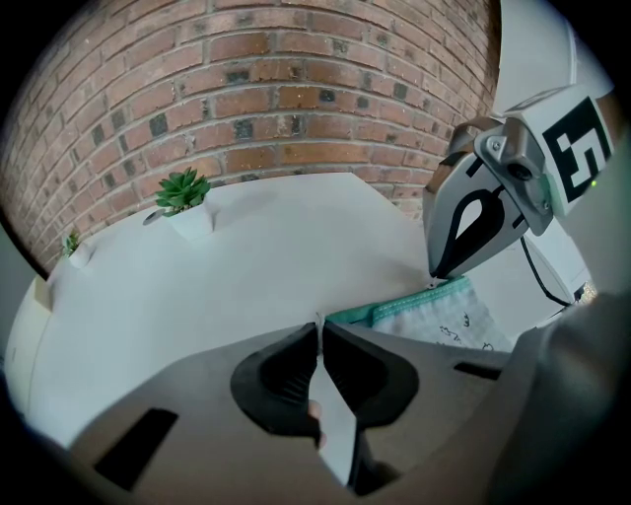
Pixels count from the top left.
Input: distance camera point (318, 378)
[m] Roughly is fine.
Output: 0.09
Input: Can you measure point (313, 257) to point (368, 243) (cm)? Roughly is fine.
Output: 7
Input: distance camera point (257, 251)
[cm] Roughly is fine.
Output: 17
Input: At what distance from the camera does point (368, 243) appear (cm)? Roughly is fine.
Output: 18
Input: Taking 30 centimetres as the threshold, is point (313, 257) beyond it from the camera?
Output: no
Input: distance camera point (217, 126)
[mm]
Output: 211
